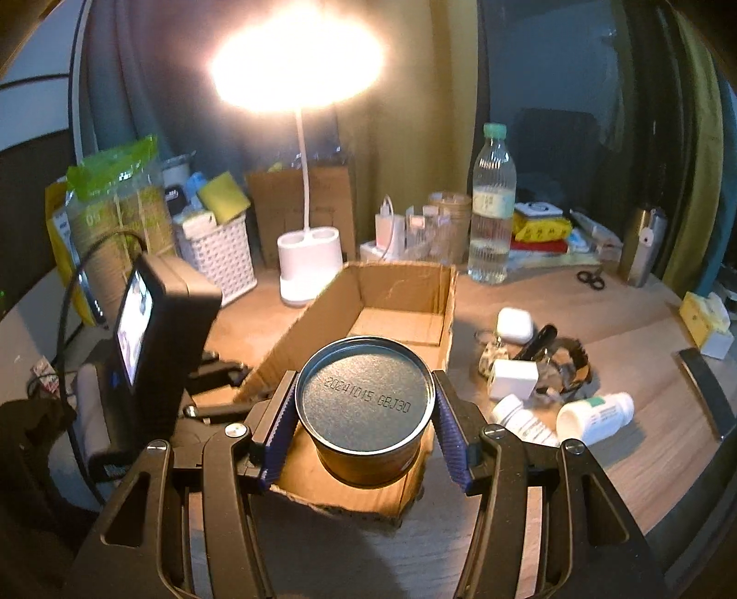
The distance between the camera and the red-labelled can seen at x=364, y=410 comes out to 10.0 cm.
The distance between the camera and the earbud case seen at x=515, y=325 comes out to 29.4 cm.
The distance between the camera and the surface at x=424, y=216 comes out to 36.3 cm.
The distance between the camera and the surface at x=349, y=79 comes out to 22.0 cm.
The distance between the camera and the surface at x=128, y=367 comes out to 9.1 cm.
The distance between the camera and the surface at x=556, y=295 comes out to 36.7 cm.
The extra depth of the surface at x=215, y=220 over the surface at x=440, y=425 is 22.7 cm.
